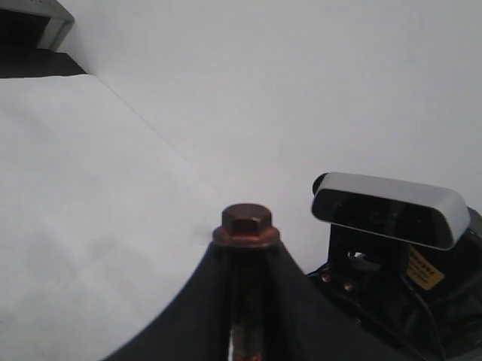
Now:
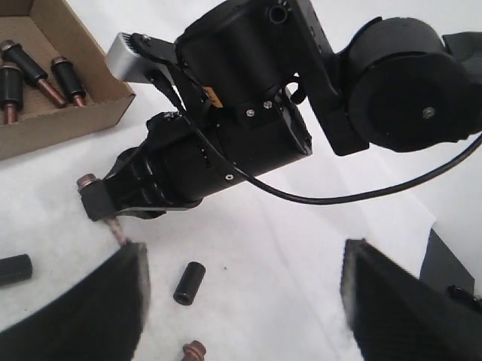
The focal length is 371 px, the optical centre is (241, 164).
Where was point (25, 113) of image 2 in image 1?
out of view
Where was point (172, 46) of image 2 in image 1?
moved
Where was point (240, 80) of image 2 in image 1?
moved
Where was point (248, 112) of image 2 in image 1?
moved
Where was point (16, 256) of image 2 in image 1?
out of view
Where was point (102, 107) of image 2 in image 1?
out of view
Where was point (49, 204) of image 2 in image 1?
out of view
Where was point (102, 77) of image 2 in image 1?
out of view
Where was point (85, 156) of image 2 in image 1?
out of view
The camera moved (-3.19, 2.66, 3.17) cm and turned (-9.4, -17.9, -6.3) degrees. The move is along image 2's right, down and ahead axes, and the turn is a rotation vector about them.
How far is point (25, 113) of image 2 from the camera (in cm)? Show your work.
Same point in image 1: out of view, so can't triangulate
Estimated depth ≈ 32.0 cm
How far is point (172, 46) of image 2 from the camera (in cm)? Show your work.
Same point in image 1: it moved, so can't triangulate
Estimated depth ≈ 22.5 cm
